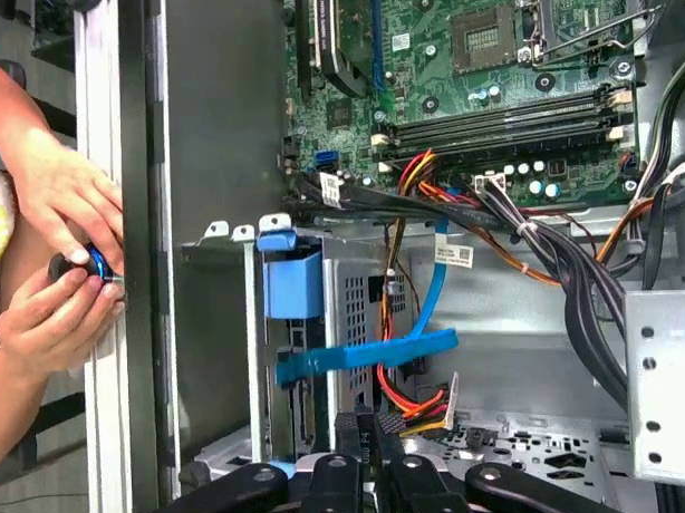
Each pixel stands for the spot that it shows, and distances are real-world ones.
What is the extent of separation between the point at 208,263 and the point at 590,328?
7.98 inches

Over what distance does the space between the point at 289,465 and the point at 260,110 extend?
0.803 feet

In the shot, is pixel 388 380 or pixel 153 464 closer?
pixel 153 464

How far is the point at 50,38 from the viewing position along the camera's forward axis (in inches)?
63.76

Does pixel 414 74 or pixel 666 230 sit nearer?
pixel 666 230

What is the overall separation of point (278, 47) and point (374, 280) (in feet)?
0.736

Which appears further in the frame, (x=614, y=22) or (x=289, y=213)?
(x=289, y=213)

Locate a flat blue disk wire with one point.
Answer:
(370, 355)

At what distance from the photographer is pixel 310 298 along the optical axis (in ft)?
0.658

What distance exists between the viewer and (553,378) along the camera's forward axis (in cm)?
29.6

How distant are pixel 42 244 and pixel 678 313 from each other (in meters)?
0.726

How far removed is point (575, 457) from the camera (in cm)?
25.2

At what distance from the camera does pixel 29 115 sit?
520 millimetres

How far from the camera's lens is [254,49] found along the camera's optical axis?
32.9 centimetres

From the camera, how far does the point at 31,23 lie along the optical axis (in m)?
1.716

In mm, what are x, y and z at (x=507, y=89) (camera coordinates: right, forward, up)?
(110, 296, 111)

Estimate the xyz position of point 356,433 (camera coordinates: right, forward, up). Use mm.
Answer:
(4, 138, -56)

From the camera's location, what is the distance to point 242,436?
0.841ft
